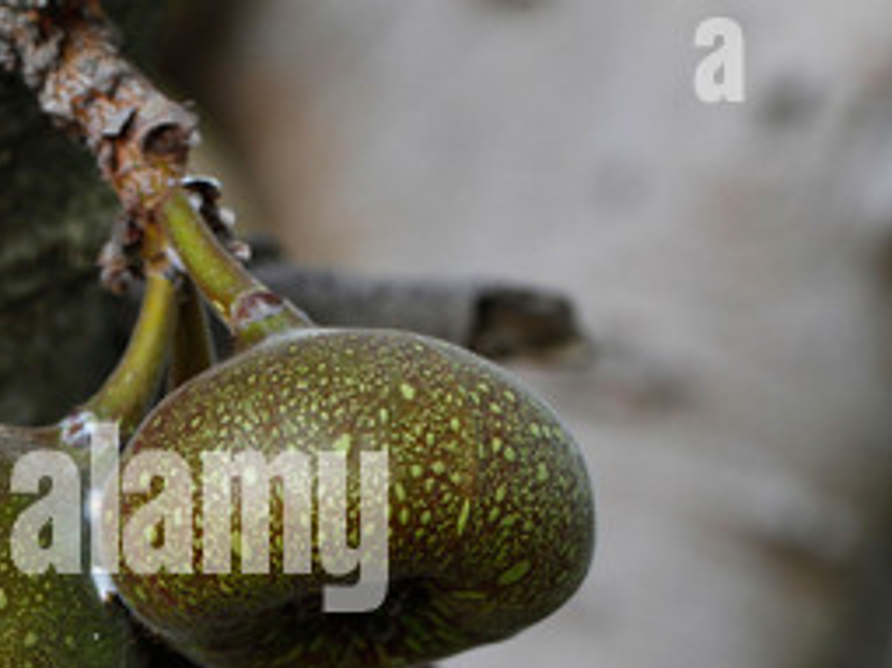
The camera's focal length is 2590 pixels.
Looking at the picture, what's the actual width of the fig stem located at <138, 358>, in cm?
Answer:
0.4
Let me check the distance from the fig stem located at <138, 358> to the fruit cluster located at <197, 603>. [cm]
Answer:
2.8
